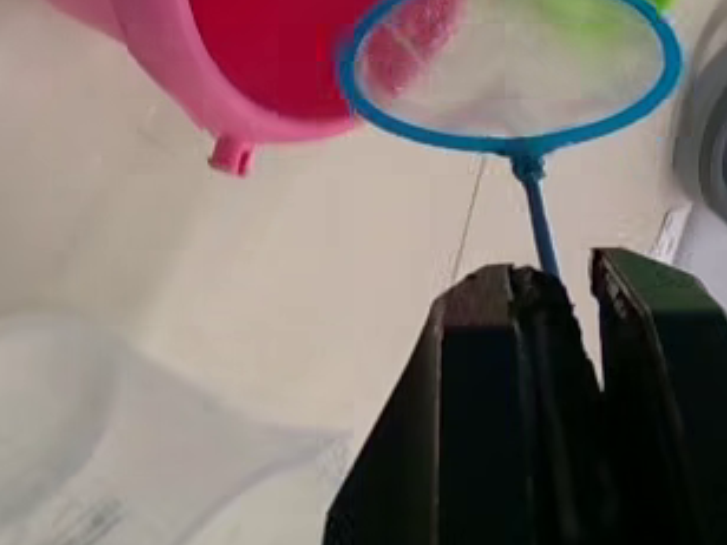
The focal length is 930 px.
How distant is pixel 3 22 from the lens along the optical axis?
261mm

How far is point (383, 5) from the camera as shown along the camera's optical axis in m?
0.191

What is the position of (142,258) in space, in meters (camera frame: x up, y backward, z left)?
(0.006, -0.334, 0.075)

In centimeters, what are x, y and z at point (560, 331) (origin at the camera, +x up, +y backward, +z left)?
(-0.5, -7.9, -1.7)

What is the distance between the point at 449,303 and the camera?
3.19 inches

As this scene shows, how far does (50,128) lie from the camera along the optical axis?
11.26 inches

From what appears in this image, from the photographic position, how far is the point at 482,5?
20.1cm

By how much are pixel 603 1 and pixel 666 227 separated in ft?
1.929

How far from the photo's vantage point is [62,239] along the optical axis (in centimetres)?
30.7

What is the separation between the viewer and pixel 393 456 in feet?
0.224

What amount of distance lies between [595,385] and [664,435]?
13mm

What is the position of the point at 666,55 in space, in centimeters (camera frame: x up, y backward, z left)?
(4.7, -19.2, -6.6)

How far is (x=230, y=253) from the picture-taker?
1.205 ft

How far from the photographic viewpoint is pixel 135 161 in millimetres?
314

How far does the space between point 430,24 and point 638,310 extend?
5.38 inches
